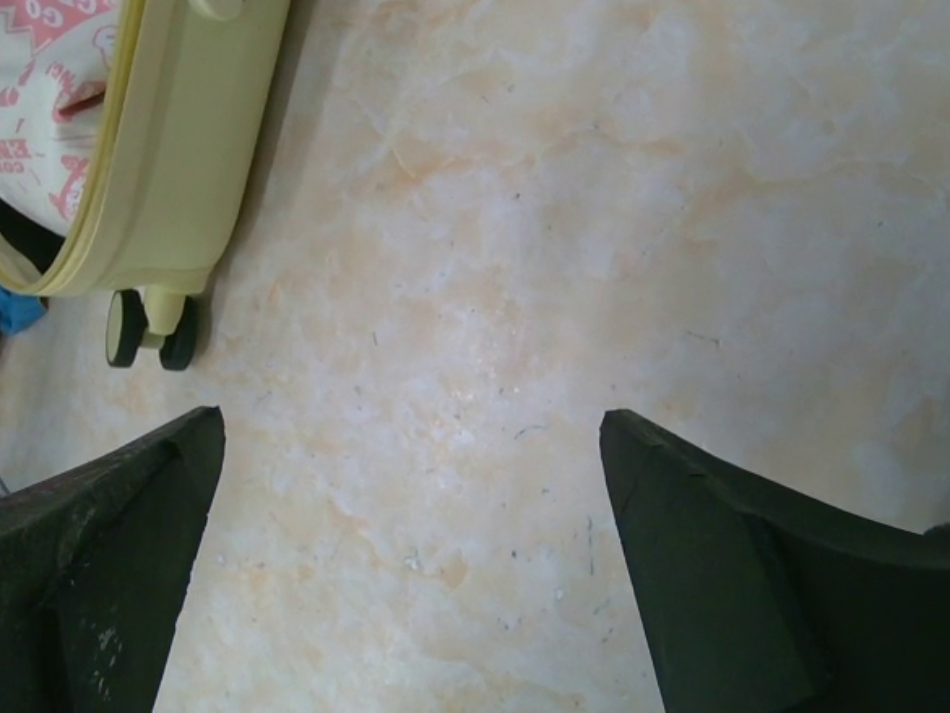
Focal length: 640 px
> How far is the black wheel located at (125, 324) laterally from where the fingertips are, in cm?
Left by 19.0cm
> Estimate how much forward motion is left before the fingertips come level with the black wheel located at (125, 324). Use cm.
18.2cm
